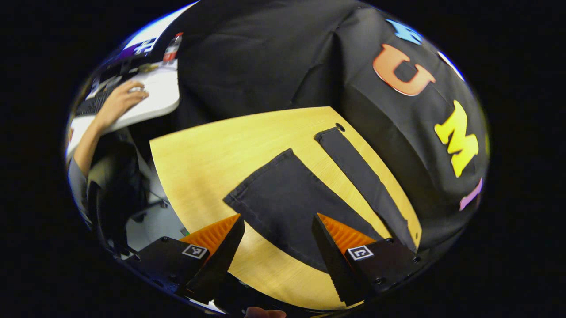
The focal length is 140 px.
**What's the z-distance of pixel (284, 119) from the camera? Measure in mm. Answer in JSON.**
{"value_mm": 391}

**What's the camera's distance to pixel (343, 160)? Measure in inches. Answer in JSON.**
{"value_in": 15.0}

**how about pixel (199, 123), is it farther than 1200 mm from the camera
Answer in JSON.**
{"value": false}

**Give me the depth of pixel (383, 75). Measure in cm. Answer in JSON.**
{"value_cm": 43.8}

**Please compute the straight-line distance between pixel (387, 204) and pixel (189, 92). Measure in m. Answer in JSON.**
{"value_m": 1.094}

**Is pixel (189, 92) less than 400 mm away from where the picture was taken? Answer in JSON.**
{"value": false}

